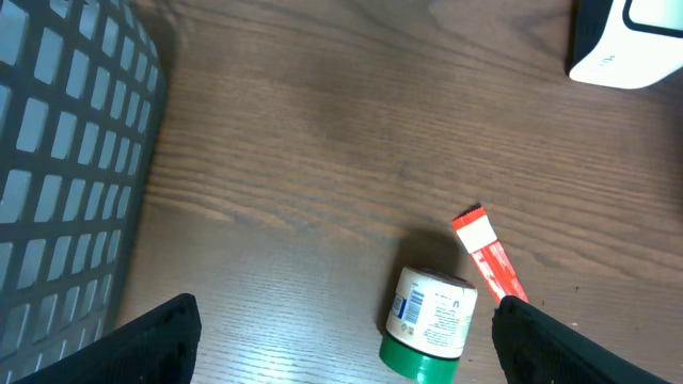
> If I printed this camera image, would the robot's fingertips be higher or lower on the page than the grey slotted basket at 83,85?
lower
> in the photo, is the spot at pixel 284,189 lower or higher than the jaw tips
higher
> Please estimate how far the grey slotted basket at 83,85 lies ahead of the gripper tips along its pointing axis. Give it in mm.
139 mm
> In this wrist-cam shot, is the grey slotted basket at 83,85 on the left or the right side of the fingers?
left
